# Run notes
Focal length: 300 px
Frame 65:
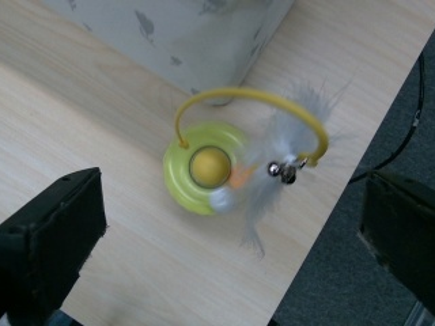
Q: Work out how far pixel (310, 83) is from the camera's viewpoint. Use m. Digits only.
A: 0.327
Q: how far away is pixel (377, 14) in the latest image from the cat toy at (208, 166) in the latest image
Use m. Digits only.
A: 0.266
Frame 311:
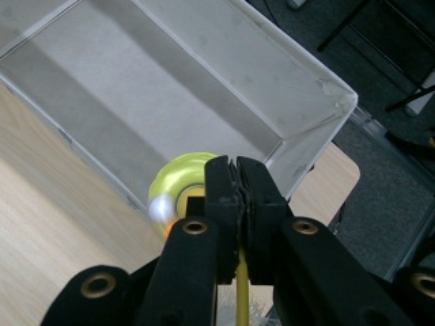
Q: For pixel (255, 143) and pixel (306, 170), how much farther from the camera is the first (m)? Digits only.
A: 0.203
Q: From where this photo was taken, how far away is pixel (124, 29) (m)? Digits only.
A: 0.527
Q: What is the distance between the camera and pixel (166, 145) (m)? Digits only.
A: 0.501
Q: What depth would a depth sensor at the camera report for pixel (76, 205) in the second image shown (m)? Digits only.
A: 0.455
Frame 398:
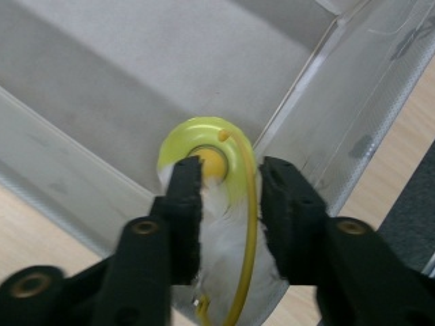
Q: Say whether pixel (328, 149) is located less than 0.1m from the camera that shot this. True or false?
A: False.
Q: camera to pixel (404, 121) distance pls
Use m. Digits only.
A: 0.323
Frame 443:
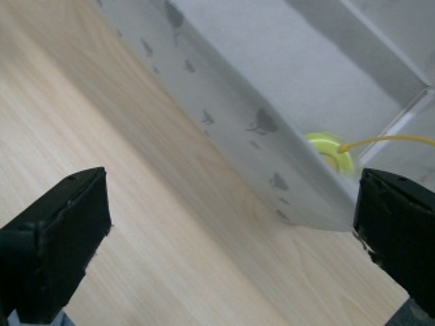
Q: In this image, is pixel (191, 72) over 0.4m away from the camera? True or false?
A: False.
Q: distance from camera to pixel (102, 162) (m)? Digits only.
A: 0.368
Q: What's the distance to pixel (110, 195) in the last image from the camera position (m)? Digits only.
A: 0.362
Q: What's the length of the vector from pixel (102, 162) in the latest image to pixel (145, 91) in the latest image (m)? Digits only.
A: 0.107
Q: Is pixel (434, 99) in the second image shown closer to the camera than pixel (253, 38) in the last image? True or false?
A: False.
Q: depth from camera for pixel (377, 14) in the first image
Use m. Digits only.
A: 0.335
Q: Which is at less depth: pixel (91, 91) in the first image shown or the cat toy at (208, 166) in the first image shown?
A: cat toy at (208, 166) in the first image shown
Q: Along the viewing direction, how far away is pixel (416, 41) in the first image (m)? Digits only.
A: 0.333
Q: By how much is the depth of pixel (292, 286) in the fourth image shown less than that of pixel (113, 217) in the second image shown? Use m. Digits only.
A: 0.104
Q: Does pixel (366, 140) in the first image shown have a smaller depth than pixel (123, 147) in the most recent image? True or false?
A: True.
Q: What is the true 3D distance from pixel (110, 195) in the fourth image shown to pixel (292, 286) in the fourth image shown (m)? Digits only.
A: 0.248
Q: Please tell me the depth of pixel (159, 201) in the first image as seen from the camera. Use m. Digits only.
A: 0.312
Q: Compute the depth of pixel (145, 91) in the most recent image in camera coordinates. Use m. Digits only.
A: 0.385
